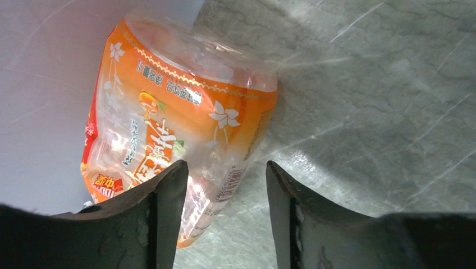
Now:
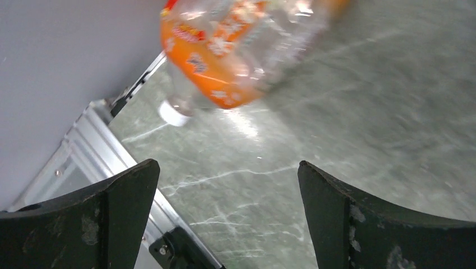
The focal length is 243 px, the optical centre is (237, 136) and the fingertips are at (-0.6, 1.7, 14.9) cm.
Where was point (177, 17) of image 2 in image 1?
[93, 171]
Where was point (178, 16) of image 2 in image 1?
[94, 169]
